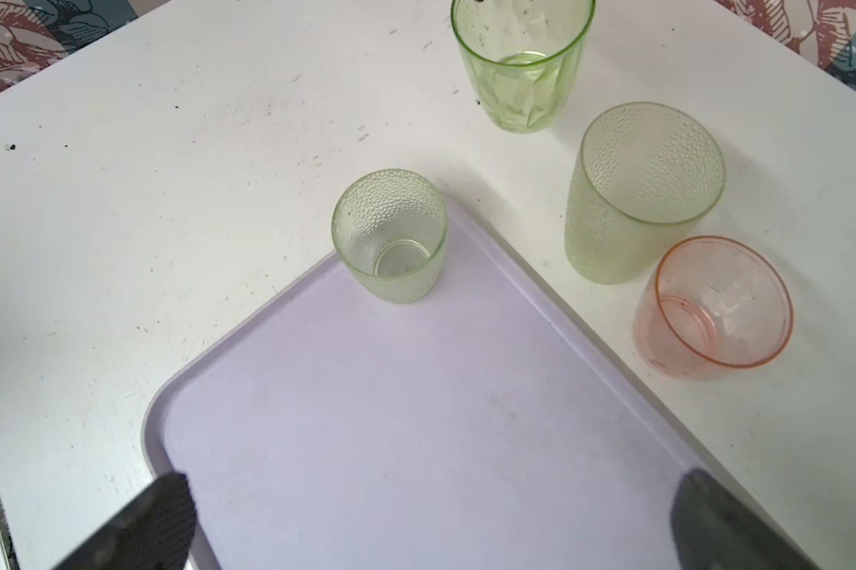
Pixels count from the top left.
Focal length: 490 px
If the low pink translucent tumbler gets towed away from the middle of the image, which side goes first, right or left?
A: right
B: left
A
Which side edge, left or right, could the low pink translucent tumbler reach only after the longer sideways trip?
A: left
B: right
A
